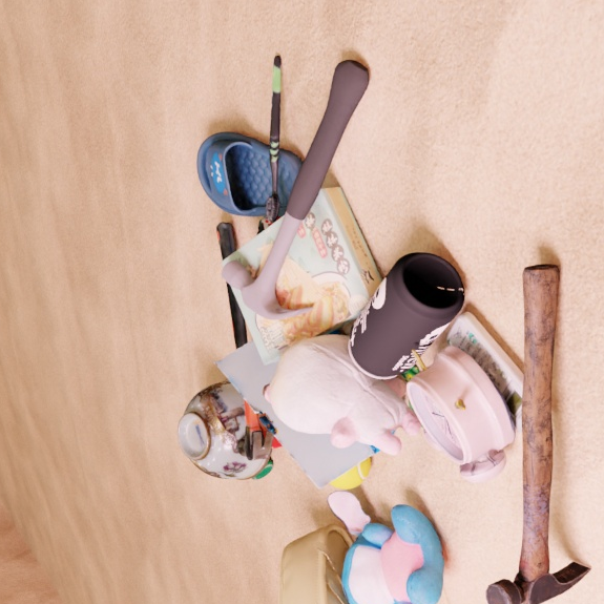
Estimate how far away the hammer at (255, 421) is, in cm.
133.7
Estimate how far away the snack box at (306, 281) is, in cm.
113.4
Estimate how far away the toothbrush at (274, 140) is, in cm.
110.9
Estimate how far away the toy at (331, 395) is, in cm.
108.3
